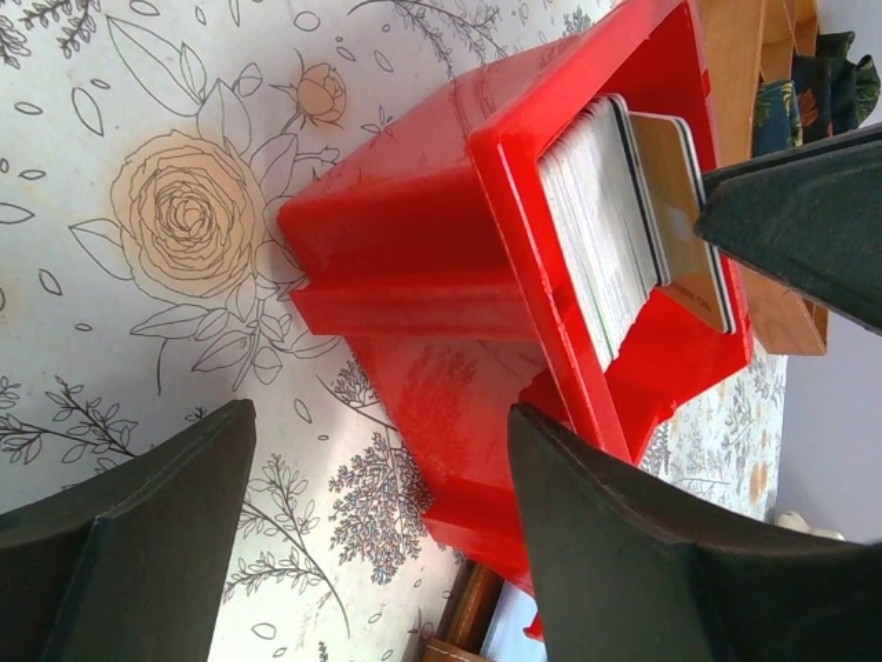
Input: fingertips to the gold-tan card located at (698, 290) under 5.7 centimetres? Reply YES or NO.
Output: NO
